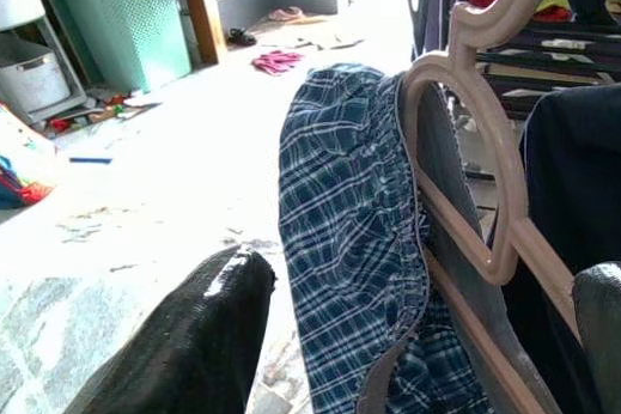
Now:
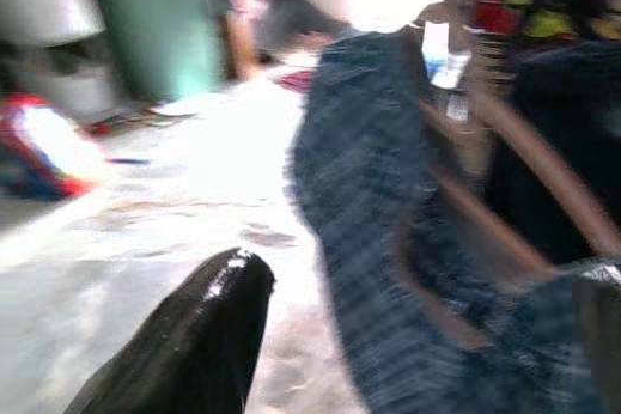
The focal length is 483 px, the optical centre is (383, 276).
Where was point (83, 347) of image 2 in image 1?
[44, 380]
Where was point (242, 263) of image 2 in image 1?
on the gripper
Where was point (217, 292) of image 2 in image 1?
on the gripper
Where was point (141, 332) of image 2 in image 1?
on the gripper
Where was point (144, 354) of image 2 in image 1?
on the gripper
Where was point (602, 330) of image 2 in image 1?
on the gripper
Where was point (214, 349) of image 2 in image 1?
on the gripper
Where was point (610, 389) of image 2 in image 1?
on the gripper
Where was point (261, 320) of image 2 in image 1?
on the gripper
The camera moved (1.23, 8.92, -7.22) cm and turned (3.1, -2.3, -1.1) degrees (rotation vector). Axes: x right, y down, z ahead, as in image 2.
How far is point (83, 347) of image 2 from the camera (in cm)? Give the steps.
Same point in image 1: (44, 380)
Lens distortion: small
Without the rotation = (44, 380) rotated by (-3.1, 2.3, 1.1) degrees = (66, 398)
Parallax in y = 398 - 347 = 51 px
Pixels from centre = 398 - 276 = 122 px
Depth = (focal length * move down - pixels from centre * move ahead) / parallax = (483 * 8.92 - 122 * (-7.22)) / 51 = (4308.36 - (-880.84)) / 51 = 5189.2 / 51 = 101.7 cm
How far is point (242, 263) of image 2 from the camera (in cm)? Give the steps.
Same point in image 1: it moves with the camera, so can't triangulate
Estimated depth: about 8.9 cm
